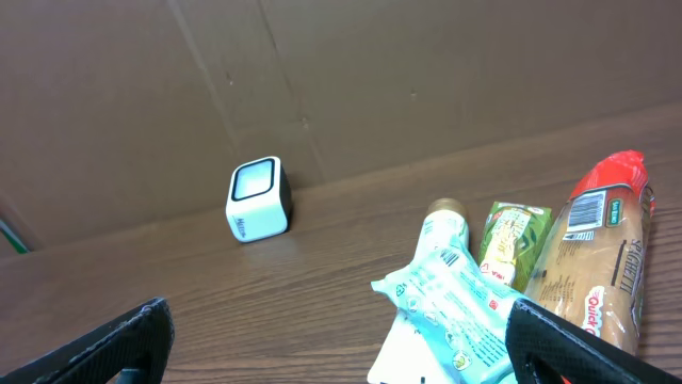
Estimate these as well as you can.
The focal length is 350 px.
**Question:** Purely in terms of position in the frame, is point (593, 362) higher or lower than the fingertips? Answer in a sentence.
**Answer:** In the frame, point (593, 362) appears lower than the fingertips.

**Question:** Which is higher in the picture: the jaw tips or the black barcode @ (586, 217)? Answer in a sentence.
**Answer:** The black barcode @ (586, 217) is higher in the picture.

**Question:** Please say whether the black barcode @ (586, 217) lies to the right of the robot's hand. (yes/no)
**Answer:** yes

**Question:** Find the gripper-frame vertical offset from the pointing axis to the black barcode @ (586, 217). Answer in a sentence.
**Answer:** Move 2.8 inches down.

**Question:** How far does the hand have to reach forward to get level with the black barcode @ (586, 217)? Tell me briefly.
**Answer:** Roughly 7.3 inches ahead of the tips.

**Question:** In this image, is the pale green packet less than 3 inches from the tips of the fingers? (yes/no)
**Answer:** no

